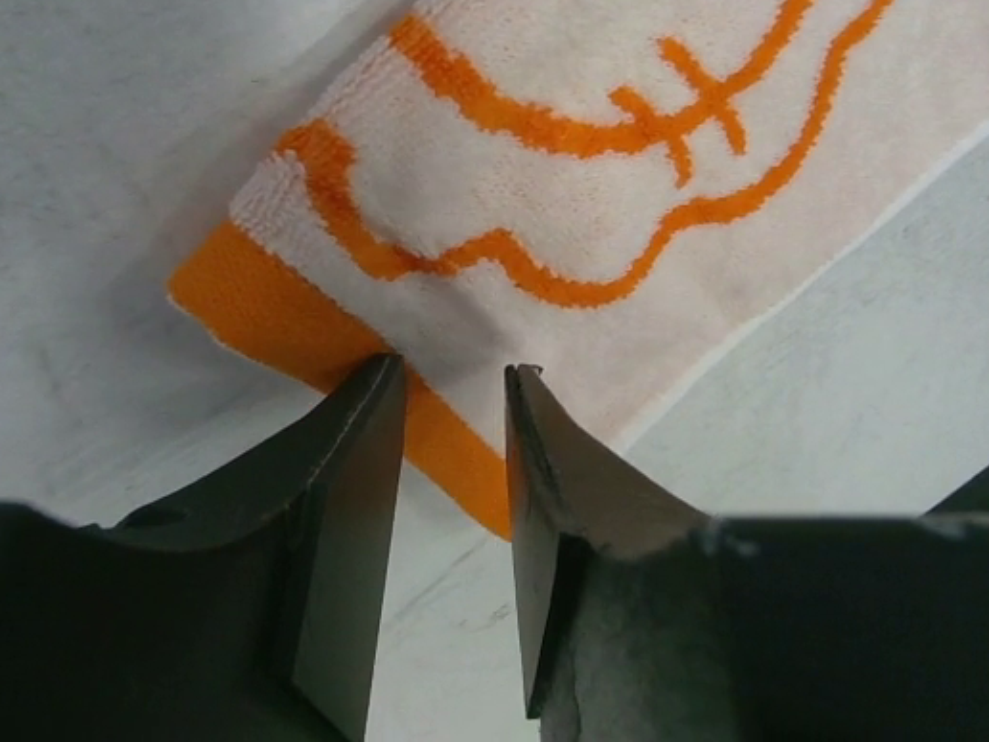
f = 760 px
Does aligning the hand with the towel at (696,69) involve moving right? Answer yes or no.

Yes

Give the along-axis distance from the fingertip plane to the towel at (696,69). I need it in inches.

2 inches

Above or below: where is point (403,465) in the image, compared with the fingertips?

Below

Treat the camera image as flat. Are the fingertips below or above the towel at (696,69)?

Below

